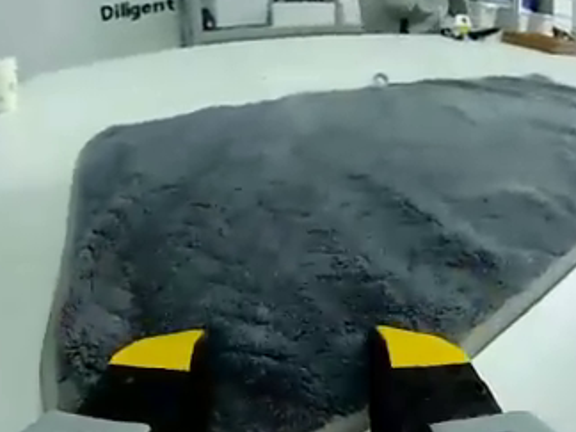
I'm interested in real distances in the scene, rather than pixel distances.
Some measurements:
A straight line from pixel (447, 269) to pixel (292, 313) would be 66 millimeters long.
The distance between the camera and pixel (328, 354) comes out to 118 millimeters.
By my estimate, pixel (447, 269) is 145 millimeters from the camera.
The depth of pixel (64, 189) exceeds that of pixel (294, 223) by 66 millimeters.
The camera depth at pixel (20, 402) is 99 millimeters.
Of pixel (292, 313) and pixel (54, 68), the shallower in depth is pixel (292, 313).
